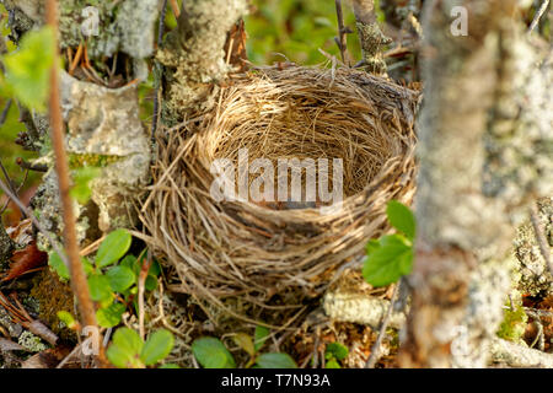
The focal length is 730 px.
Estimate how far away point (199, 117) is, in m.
0.374
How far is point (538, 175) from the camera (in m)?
0.261
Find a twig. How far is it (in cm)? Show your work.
Location: (141, 291)
Edge pixels: (140, 337), (148, 251)
Apparent size = √((148 − 140)² + (337 − 251)²) = 86 px
Physical size ≈ 4.0 cm
Distance from the camera = focal length × physical size ÷ apparent size = 730 × 4.0 ÷ 86 = 34.0 cm
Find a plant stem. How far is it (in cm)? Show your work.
Location: (382, 330)
Edge pixels: (369, 367), (401, 279)
Apparent size = √((401 − 369)² + (367 − 279)²) = 94 px
Physical size ≈ 3.9 cm
Distance from the camera = focal length × physical size ÷ apparent size = 730 × 3.9 ÷ 94 = 30.3 cm
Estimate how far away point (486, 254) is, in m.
0.279
